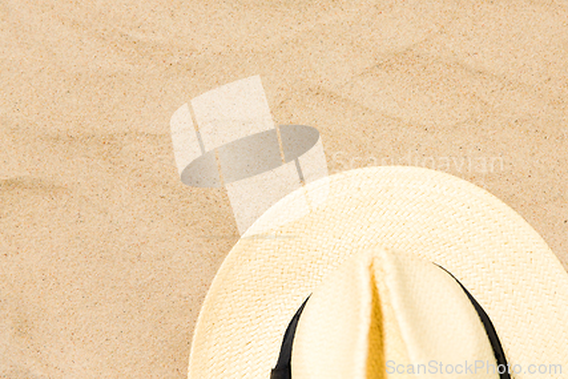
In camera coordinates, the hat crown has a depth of 45 centimeters.
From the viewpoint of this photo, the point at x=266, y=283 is 55 centimeters away.
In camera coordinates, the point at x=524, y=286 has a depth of 53 centimeters.
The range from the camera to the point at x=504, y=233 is 55 centimeters.
